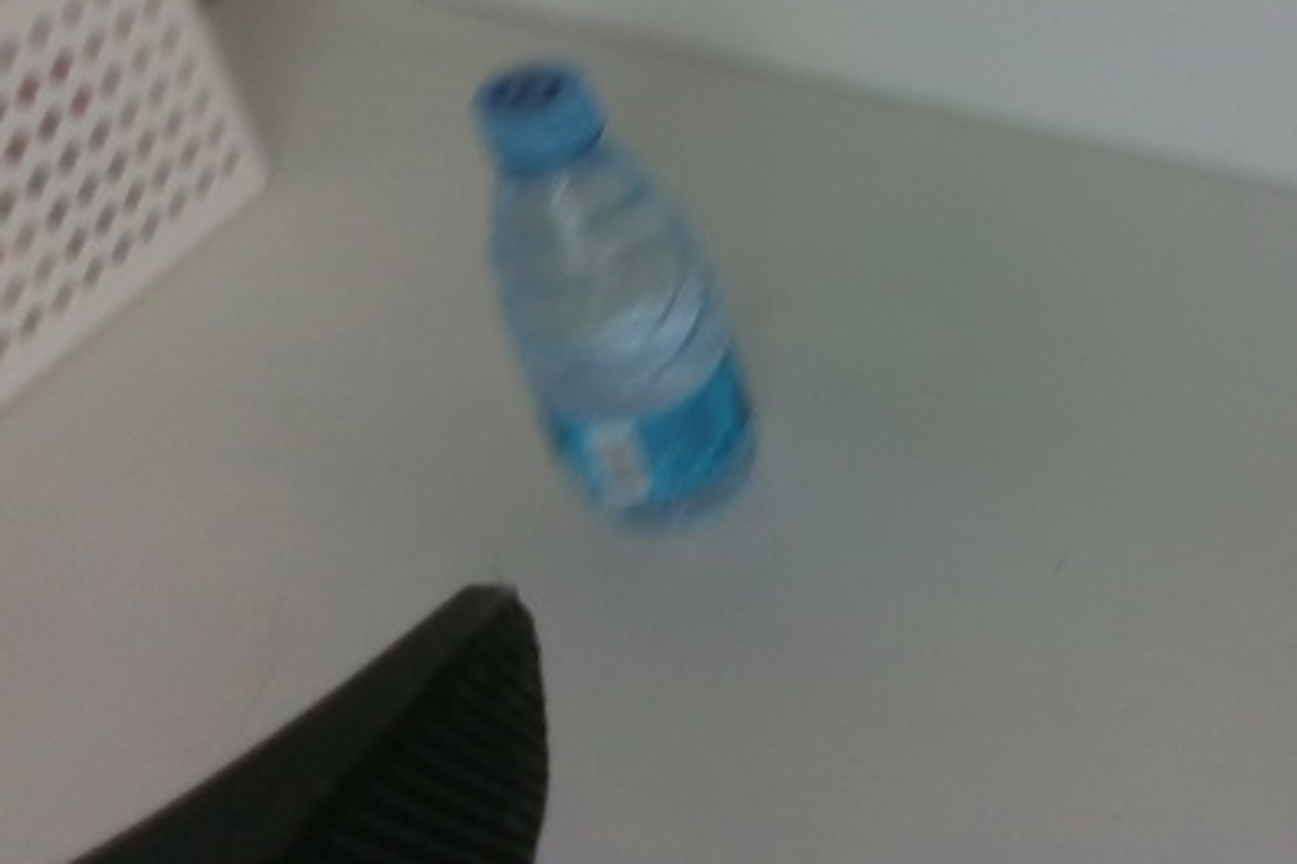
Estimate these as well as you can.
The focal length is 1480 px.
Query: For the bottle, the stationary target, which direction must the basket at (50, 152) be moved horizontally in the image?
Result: right
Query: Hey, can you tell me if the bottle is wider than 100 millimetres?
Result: No
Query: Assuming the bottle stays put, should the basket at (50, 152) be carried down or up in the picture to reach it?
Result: down
